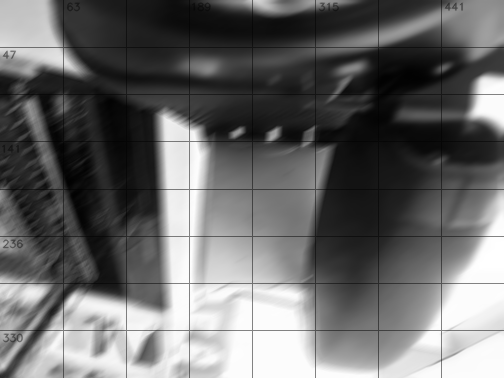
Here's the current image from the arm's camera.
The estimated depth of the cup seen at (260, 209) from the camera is 8.3 cm.
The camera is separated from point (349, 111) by 6.0 cm.
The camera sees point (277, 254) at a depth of 8.3 cm.
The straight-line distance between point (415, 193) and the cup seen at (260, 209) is 5.1 cm.
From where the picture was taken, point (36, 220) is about 47.3 cm away.
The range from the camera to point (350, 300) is 5.5 cm.
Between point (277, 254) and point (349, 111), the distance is 5.1 cm.
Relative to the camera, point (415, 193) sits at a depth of 4.0 cm.
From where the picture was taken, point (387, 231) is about 4.4 cm away.
